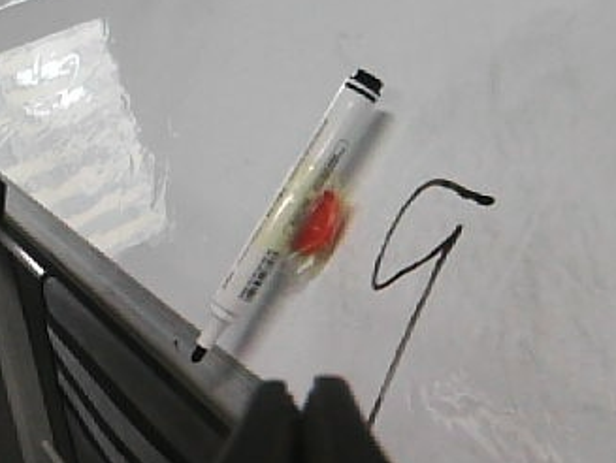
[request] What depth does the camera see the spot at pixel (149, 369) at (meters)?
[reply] Close to 0.459 m.
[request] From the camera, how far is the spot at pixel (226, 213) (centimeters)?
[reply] It's about 44.4 cm away.
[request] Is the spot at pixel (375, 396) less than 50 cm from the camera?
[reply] Yes
